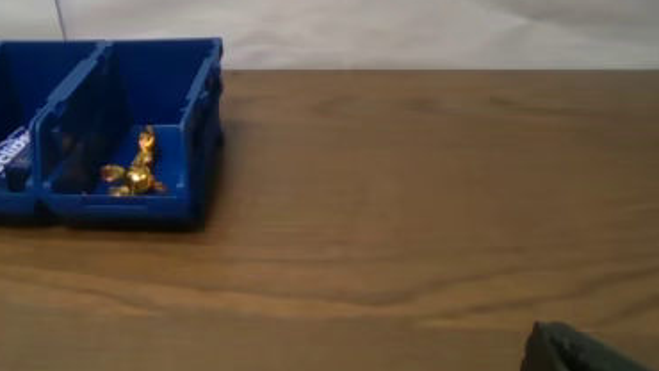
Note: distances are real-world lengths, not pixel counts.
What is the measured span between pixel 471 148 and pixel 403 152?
53 mm

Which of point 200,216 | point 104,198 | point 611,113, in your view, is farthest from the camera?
point 611,113

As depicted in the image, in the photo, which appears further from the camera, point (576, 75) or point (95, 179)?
point (576, 75)

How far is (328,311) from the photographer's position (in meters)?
0.33

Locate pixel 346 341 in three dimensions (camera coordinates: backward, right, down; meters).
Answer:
(-0.312, 0.008, 0.080)

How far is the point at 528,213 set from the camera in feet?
1.33

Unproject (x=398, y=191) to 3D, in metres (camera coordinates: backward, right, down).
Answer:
(-0.424, 0.047, 0.004)

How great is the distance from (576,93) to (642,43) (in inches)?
3.79

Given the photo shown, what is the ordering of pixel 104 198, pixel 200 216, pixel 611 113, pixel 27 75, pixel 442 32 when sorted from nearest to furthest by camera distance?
pixel 104 198 → pixel 200 216 → pixel 27 75 → pixel 611 113 → pixel 442 32

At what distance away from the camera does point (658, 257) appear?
375 mm

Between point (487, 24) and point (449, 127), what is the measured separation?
0.448 feet

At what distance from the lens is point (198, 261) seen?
357mm

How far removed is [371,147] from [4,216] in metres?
0.28

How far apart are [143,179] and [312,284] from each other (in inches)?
5.66

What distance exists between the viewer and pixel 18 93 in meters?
0.46

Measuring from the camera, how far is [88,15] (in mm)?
556

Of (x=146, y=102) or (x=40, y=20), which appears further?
(x=40, y=20)

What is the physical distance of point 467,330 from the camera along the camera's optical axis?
322 mm

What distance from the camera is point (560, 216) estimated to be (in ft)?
1.33

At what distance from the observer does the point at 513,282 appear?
1.156 ft

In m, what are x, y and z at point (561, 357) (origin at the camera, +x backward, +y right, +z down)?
(-0.097, 0.035, 0.026)

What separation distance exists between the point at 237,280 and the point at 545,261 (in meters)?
0.18

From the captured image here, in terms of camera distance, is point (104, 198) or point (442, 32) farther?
point (442, 32)
